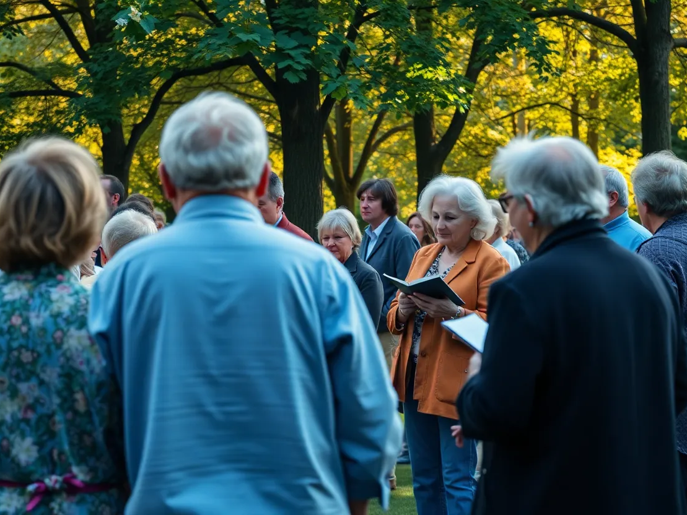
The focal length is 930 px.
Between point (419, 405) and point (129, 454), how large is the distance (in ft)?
9.67

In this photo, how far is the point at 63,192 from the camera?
7.96ft

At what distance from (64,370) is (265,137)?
0.79 metres

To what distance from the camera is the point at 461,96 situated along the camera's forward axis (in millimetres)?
13368

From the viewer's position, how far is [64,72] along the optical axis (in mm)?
16558

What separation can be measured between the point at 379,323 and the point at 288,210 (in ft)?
21.6

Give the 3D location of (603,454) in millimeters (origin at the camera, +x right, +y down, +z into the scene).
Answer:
(745, 563, 2676)

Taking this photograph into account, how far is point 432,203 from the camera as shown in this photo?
532cm

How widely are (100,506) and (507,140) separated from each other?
71.4 ft

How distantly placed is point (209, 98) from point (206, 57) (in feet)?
29.6

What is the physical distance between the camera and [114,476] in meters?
2.45

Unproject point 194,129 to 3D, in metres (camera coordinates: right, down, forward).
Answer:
(-0.38, -0.32, 2.35)

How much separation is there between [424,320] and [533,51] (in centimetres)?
956

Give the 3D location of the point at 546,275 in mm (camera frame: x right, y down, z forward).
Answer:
(579, 52, 2668)

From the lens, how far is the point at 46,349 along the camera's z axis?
236cm

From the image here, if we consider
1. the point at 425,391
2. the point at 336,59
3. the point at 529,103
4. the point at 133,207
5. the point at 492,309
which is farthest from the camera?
the point at 529,103

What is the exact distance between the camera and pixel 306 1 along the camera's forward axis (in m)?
12.6

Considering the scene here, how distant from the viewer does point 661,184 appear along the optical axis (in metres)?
4.61

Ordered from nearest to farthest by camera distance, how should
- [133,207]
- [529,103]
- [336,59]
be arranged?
[133,207], [336,59], [529,103]

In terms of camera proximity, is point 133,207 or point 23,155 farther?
point 133,207

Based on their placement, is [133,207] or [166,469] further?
[133,207]

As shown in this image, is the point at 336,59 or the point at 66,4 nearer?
the point at 336,59

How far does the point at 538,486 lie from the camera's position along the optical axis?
2705 millimetres
